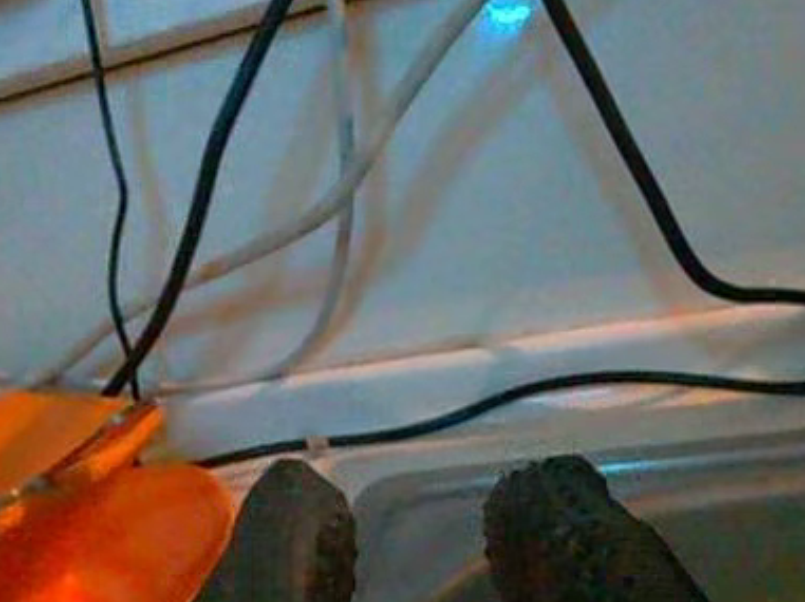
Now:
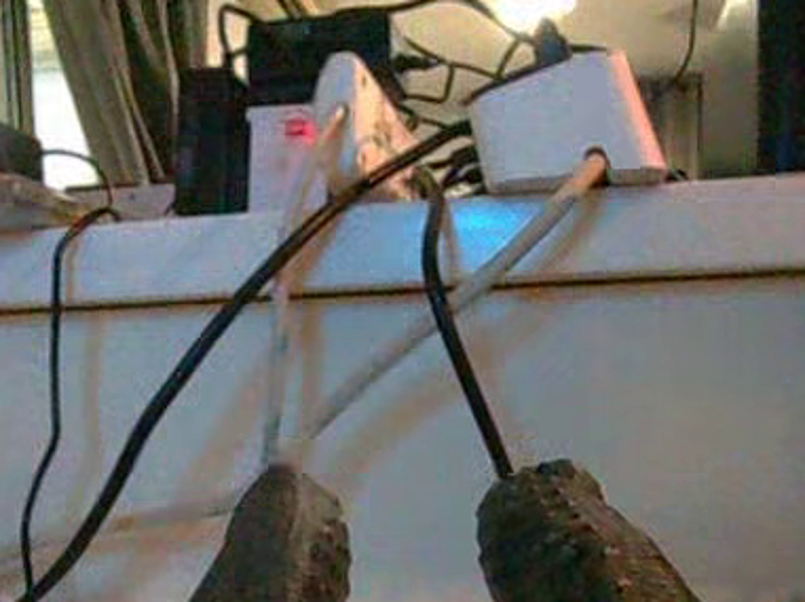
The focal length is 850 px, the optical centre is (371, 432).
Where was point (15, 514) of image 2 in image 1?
[100, 289]
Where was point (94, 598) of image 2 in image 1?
[190, 373]
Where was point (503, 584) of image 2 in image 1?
on the gripper
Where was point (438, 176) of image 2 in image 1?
out of view
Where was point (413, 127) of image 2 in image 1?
out of view
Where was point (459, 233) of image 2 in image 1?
out of view
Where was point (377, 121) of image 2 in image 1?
out of view
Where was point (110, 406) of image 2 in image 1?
[172, 158]
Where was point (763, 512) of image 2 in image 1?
out of view
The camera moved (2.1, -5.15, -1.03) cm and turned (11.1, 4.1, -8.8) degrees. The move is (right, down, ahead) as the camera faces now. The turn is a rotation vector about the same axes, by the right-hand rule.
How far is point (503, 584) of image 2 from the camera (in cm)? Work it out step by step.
Same point in image 1: it moves with the camera, so can't triangulate
Depth ≈ 9.9 cm
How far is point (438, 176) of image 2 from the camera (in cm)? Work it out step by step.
Same point in image 1: out of view, so can't triangulate
Depth ≈ 39.0 cm
